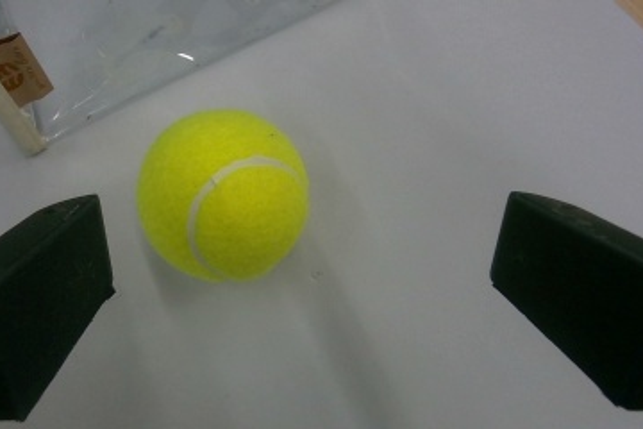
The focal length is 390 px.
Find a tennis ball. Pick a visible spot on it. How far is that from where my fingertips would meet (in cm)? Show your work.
Where the fingertips would meet: at (303, 236), depth: about 11.2 cm
Tennis ball: at (222, 185), depth: about 12.4 cm
Forward = object depth - fingertip depth = 12.4 - 11.2 = 1.2 cm
Right of the fingertips: about -2.5 cm
Down from the fingertips: about -1.6 cm
Distance = sqrt(forward^2 + right^2 + down^2) = sqrt(1.2^2 + (-2.5)^2 + (-1.6)^2) = 3.2 cm
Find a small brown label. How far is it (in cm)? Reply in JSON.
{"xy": [9, 58], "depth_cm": 15.6}
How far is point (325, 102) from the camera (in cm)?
21.0
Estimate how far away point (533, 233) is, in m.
0.076
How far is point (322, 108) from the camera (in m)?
0.209
